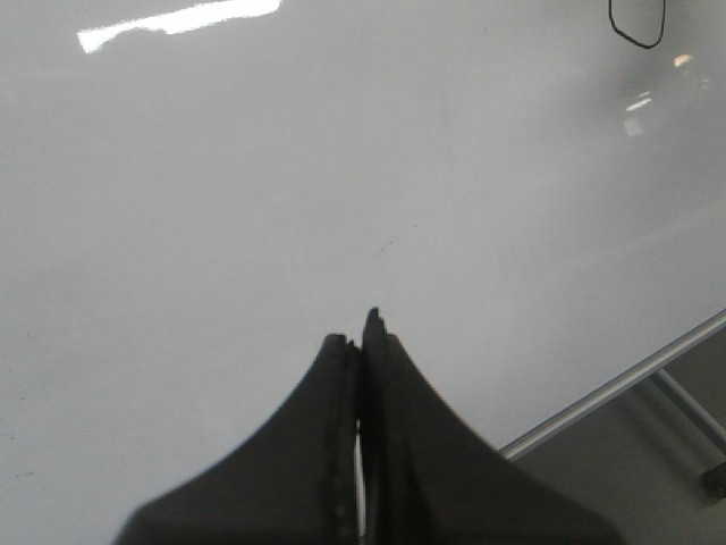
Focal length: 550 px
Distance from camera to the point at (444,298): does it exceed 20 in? No
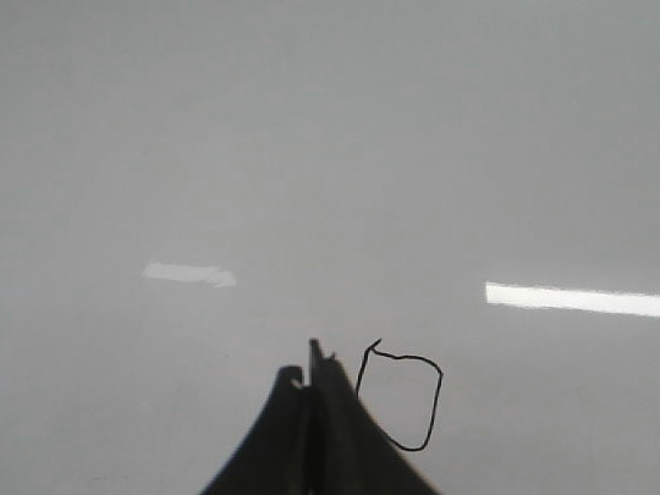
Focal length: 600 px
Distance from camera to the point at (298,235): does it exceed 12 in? Yes
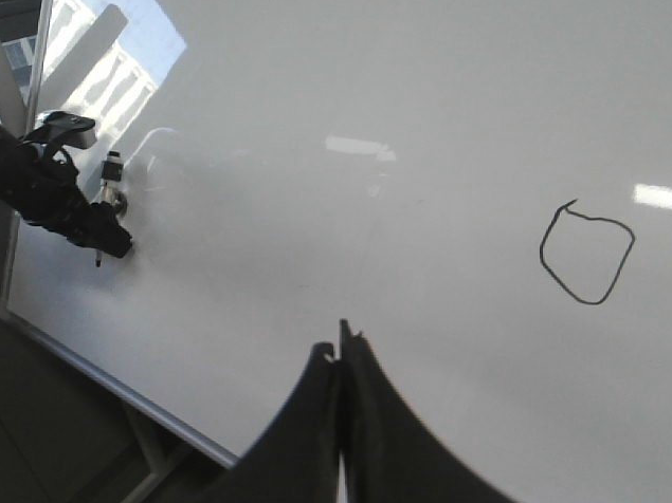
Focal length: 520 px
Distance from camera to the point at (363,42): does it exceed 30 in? No
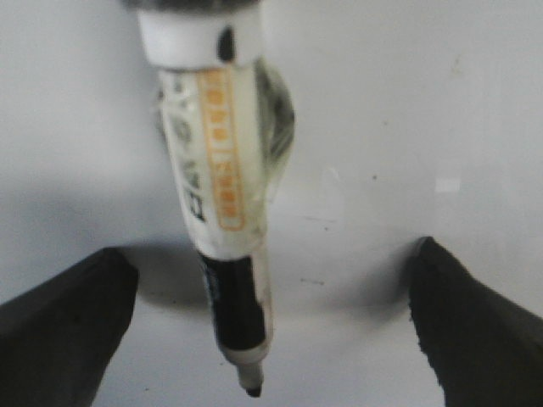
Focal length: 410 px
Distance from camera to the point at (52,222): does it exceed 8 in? No
